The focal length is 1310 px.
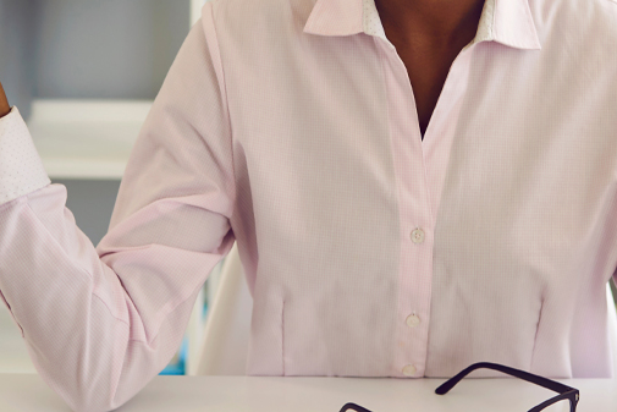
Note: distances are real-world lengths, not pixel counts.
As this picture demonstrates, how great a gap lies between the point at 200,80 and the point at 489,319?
352mm

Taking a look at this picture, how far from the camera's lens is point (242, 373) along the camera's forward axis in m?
1.39

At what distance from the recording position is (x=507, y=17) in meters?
1.23

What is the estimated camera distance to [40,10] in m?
2.74

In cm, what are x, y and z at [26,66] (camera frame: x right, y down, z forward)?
(-58, -29, 270)

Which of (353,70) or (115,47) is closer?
(353,70)

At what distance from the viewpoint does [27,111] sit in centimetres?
275

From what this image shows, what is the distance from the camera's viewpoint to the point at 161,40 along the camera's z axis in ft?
9.04

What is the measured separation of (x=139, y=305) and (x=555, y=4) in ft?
1.61

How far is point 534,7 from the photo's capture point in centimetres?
126

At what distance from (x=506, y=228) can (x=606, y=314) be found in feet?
0.52

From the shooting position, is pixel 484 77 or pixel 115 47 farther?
pixel 115 47

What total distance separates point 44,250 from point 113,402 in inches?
5.5

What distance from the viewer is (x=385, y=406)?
1078mm

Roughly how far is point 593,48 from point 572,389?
36cm

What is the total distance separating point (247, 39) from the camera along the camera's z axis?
1264 mm

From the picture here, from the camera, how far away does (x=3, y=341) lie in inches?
108

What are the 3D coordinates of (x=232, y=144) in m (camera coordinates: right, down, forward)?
(-0.07, -0.06, 1.25)

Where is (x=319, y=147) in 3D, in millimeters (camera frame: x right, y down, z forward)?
(10, -55, 1229)

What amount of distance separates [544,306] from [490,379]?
0.11m

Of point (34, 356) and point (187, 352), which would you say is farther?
point (187, 352)
